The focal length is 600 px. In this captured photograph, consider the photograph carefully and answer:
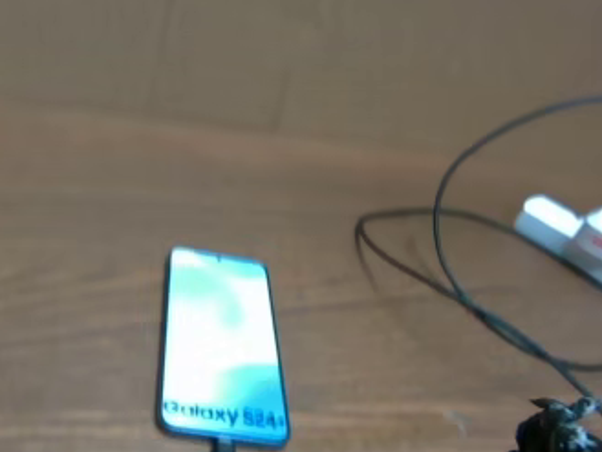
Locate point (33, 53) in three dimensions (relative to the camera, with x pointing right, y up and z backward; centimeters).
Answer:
(-25.7, 16.7, -54.2)

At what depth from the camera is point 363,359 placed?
1.375 ft

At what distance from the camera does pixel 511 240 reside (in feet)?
2.112

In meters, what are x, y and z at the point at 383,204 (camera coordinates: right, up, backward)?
(0.079, 0.022, -0.623)

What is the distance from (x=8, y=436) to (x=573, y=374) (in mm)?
410

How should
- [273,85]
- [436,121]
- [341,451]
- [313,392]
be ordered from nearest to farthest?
1. [341,451]
2. [313,392]
3. [273,85]
4. [436,121]

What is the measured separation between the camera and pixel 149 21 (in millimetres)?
567

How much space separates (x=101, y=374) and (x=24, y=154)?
248 mm

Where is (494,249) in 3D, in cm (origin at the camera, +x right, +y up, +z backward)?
(18.3, -2.4, -61.7)

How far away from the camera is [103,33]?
1.826 ft

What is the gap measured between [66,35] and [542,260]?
512 millimetres

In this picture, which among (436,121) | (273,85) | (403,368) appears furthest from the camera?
(436,121)

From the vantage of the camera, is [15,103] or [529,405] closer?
[529,405]

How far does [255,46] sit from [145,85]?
121mm

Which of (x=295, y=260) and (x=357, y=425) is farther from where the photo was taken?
(x=295, y=260)

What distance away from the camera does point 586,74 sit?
81.4 centimetres

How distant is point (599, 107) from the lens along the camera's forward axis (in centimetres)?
85.7

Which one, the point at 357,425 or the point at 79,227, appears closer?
the point at 357,425

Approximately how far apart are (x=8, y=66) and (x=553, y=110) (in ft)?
2.186

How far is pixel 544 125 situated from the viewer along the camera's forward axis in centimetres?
84.2

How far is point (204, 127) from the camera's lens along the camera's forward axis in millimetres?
639

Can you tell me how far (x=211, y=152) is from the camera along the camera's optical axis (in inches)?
23.45

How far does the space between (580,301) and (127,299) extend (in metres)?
0.420
